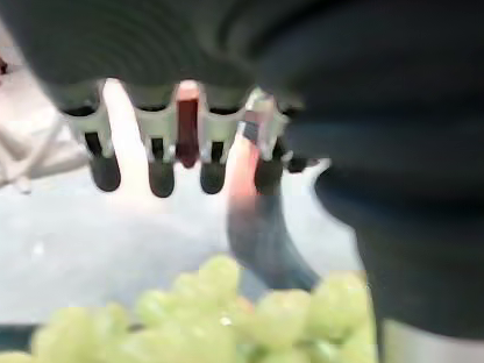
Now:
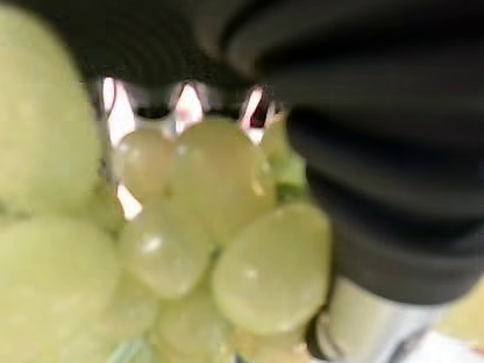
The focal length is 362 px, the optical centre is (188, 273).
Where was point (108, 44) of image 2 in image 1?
on the gripper
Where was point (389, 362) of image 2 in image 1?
on the gripper
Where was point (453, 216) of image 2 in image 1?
on the gripper
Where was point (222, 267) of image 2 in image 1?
moved
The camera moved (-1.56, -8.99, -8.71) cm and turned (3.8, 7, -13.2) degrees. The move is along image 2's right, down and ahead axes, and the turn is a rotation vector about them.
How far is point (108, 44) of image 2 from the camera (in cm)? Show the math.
Same point in image 1: it moves with the camera, so can't triangulate
Depth by eye ≈ 6.3 cm
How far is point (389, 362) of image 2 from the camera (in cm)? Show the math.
Same point in image 1: it moves with the camera, so can't triangulate
Depth by eye ≈ 7.9 cm
